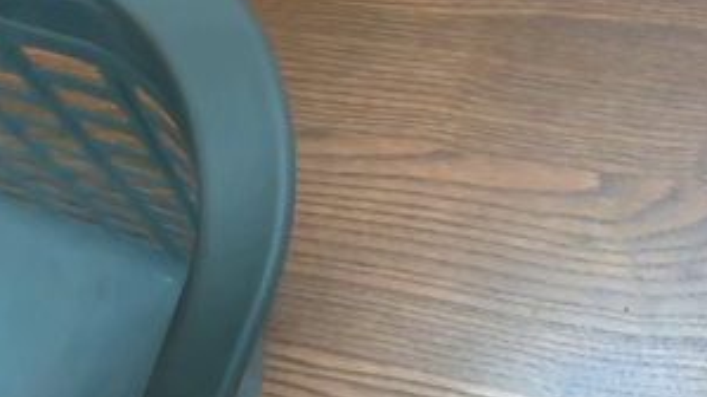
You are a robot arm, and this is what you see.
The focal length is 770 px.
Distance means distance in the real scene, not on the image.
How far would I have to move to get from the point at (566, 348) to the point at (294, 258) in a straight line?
14.9 cm

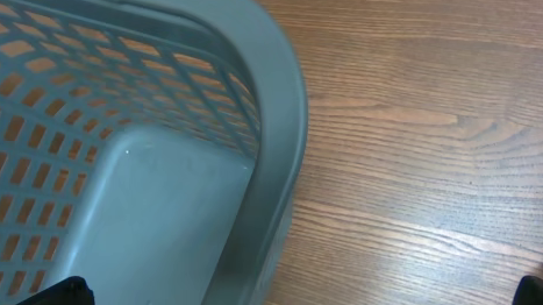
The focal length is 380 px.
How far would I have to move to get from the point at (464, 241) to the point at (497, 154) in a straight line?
9.7 cm

